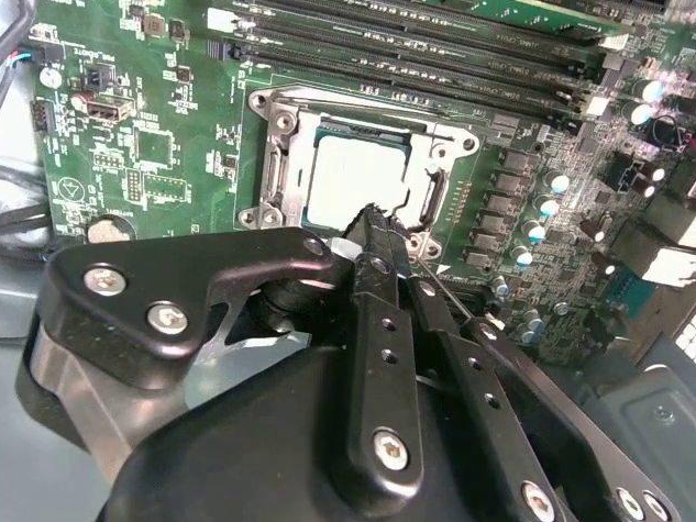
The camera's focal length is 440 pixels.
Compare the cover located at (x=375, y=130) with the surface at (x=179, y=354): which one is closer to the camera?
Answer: The surface at (x=179, y=354) is in front.
